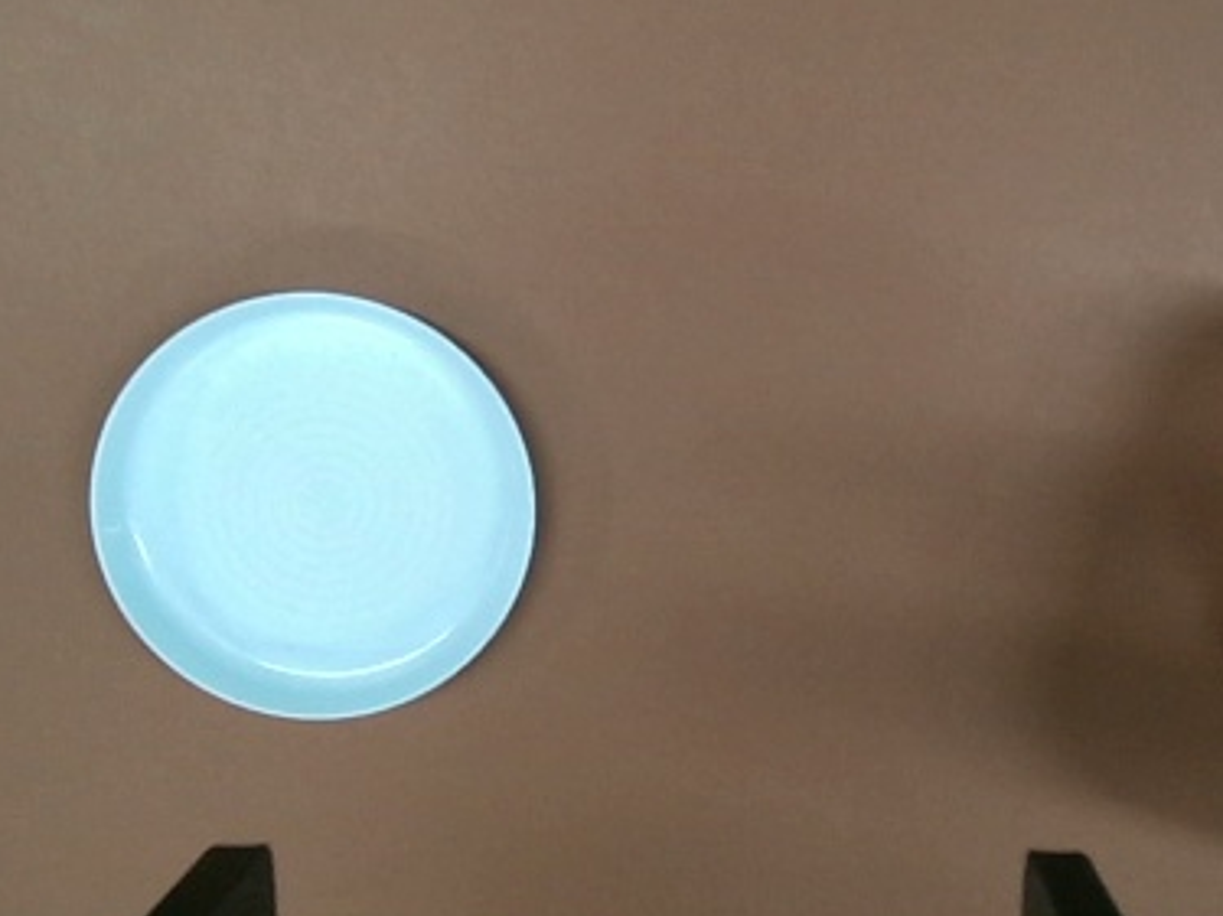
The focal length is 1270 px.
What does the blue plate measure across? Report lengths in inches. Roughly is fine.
7

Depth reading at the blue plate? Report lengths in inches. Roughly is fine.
22

